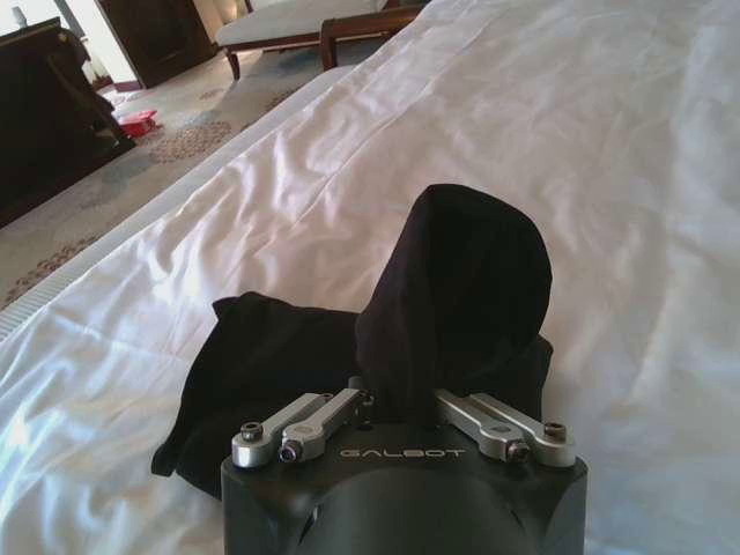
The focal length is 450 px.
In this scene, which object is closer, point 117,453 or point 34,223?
point 117,453

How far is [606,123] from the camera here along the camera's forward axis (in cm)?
57.2

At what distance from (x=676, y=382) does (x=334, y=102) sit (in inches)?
30.76

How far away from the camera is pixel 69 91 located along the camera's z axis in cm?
291.0

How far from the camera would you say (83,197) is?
2.635m

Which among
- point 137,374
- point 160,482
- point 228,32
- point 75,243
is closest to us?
point 160,482

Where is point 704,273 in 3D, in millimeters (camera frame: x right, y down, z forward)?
(285, -6, 376)

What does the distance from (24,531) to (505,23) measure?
111.1 centimetres

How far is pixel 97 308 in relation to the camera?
21.73 inches

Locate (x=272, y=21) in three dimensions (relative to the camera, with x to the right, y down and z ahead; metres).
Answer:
(-0.675, -1.894, 3.280)

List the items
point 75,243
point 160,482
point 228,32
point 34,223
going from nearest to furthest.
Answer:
point 160,482, point 75,243, point 34,223, point 228,32

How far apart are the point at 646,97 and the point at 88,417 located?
750mm

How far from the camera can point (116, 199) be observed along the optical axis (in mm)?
2488

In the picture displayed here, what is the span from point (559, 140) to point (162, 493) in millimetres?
572

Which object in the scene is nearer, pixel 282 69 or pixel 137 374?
pixel 137 374

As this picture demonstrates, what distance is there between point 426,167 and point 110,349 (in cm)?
43.6

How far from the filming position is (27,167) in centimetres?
275.5

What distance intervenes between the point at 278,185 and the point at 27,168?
9.509 ft

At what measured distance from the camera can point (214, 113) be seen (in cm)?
319.3

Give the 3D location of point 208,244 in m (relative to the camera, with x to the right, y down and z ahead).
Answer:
(-0.203, -0.047, 0.588)

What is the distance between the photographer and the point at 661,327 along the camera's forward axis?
1.138 feet

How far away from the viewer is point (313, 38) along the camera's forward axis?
3.085 metres

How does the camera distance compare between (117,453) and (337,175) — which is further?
(337,175)
